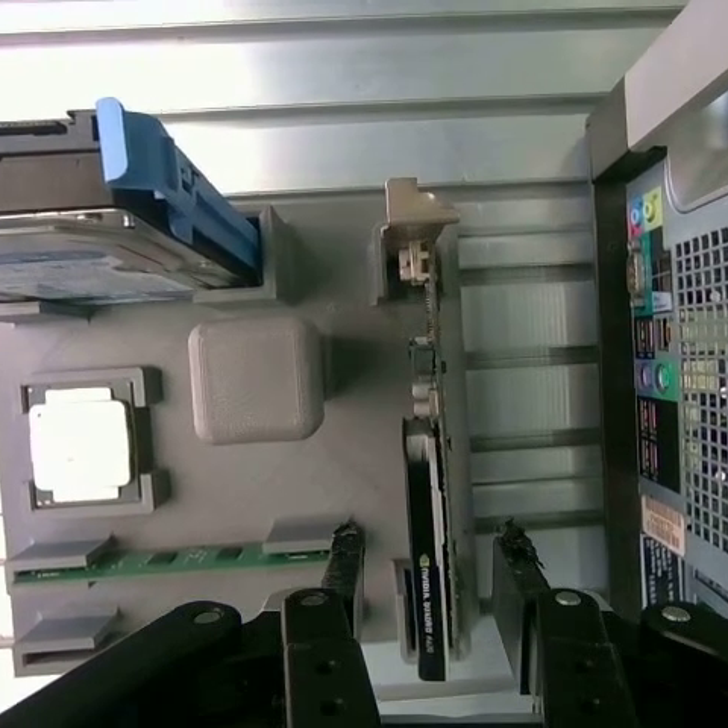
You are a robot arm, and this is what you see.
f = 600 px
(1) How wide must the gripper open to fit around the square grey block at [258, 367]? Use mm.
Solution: 30 mm
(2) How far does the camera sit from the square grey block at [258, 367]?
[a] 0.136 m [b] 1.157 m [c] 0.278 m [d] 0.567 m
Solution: a
